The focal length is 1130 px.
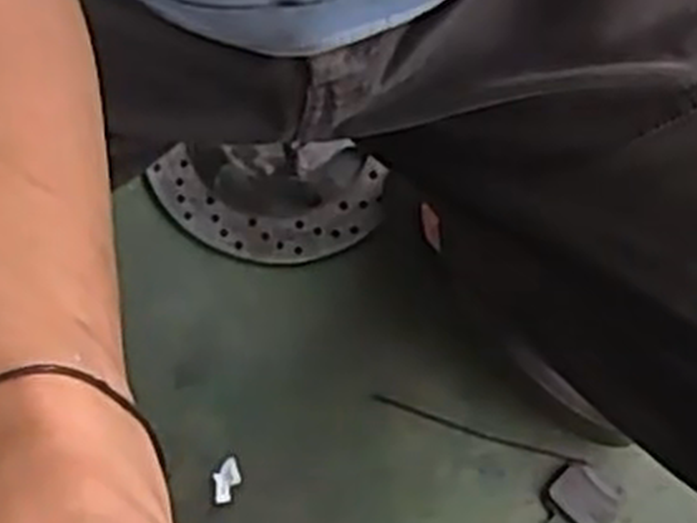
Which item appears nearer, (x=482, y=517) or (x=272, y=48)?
(x=272, y=48)

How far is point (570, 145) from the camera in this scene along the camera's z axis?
1.544 feet

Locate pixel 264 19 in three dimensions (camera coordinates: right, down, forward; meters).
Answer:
(-0.032, -0.092, 0.433)

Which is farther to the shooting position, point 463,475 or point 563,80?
point 463,475

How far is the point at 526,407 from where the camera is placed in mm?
826

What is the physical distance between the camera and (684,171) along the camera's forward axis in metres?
0.448

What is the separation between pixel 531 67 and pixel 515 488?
0.427 metres

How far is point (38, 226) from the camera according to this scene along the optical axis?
0.236 m

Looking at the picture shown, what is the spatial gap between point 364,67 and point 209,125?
7.2 cm

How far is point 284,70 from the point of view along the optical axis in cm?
44.7

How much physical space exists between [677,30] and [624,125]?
43 mm

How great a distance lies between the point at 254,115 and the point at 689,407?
241 mm

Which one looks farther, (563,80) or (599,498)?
(599,498)

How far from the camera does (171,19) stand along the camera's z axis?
0.447 metres

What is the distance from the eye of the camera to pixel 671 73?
44.7 cm

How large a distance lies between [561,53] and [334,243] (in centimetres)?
41.7

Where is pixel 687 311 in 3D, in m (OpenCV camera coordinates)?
(0.138, 0.020, 0.451)

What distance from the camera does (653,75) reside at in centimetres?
45.0

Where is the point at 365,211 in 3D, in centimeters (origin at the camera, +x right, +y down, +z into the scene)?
(1.3, -3.8, 86.0)

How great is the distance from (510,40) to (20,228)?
282 mm

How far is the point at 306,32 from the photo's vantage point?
0.435 meters
